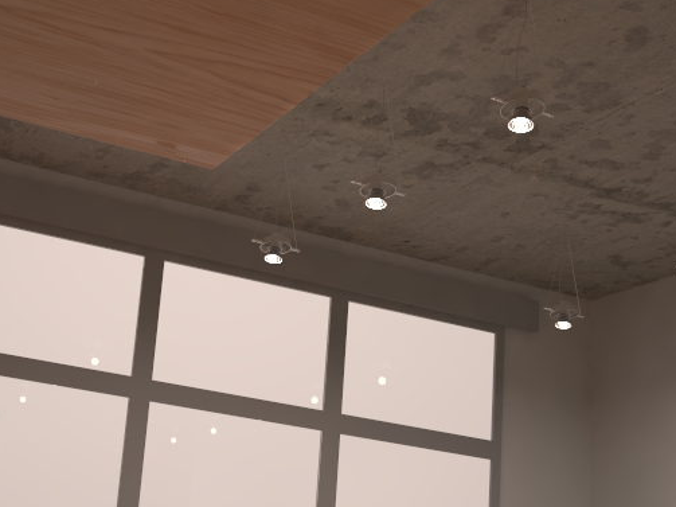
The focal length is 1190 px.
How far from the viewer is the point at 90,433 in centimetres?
526

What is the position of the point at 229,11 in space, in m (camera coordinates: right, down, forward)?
(-0.23, -0.50, 2.49)

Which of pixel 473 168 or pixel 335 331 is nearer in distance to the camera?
pixel 473 168

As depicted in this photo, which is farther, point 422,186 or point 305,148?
point 422,186

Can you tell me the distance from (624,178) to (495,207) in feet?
2.10

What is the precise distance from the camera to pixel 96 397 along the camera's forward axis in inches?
209

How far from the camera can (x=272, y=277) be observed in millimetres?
5924

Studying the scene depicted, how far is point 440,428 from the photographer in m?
6.21

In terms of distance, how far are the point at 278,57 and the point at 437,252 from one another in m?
3.71

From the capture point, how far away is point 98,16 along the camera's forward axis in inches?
99.5

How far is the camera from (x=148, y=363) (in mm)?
5475

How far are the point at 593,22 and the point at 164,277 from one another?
2.46 metres

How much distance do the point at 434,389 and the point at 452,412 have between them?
0.51 feet

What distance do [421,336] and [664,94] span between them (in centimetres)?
219

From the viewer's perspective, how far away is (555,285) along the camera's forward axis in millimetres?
6721

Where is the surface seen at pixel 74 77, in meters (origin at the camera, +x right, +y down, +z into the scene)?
(-0.63, -0.42, 2.80)

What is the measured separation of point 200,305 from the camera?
5694 millimetres

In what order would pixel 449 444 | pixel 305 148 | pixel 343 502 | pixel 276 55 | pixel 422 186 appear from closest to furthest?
pixel 276 55 < pixel 305 148 < pixel 422 186 < pixel 343 502 < pixel 449 444

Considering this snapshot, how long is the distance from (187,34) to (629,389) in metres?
4.52

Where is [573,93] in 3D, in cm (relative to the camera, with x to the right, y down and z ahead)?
(85, -58, 451)

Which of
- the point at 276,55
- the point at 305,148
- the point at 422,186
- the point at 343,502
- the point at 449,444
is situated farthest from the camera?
the point at 449,444

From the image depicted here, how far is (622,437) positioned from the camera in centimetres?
647

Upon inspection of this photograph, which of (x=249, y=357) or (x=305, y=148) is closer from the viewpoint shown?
(x=305, y=148)
